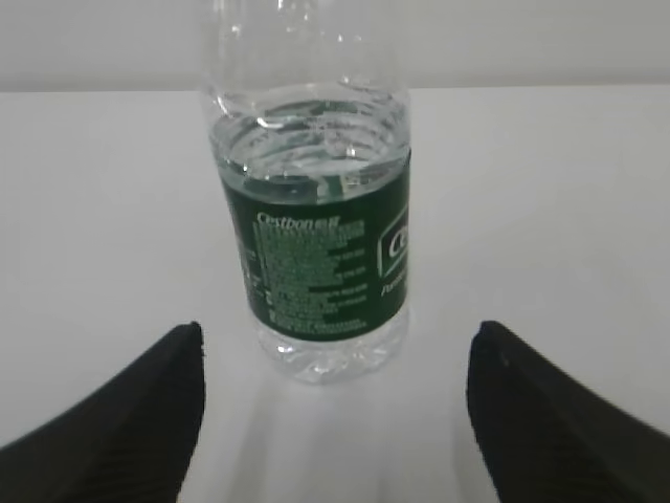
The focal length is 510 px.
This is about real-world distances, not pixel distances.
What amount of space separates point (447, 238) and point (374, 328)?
0.092 metres

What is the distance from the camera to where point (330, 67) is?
0.399 m

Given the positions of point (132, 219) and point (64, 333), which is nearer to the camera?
point (64, 333)

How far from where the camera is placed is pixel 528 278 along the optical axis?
22.4cm

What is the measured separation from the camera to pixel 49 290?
0.772 ft

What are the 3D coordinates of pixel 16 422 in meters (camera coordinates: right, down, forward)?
(-0.113, 0.067, 0.182)

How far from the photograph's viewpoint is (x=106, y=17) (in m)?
0.393

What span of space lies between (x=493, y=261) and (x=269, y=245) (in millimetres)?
123

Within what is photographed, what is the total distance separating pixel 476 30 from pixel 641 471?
0.361 meters

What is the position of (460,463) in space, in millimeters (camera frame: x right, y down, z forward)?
(38, 72, 161)

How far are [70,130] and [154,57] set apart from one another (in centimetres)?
9.3

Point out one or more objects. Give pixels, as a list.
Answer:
- clear Nongfu Spring water bottle [315,220]

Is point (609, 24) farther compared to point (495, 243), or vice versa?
point (609, 24)

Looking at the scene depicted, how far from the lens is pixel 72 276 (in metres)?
0.242

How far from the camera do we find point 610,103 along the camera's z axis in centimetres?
34.6

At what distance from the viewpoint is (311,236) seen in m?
0.144

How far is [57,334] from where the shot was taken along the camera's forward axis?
8.43 inches

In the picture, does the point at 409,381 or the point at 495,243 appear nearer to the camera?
the point at 409,381
